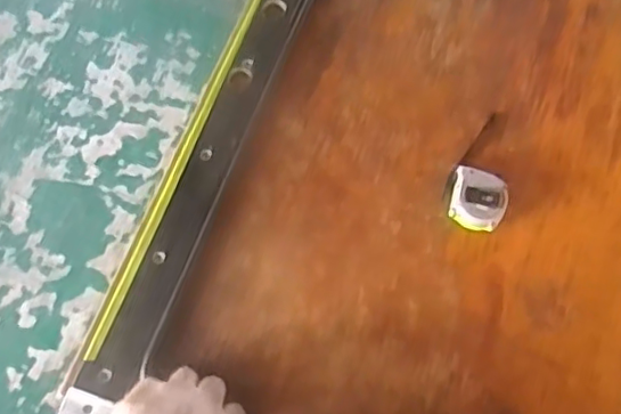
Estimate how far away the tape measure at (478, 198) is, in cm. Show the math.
Endpoints: (476, 168), (476, 231)
Real size ≈ 6.4 cm
Apparent size = 231 − 168 = 63 px
Focal length ≈ 690 px
Depth = focal length × real size / apparent size = 690 × 6.4 / 63 = 70.1 cm
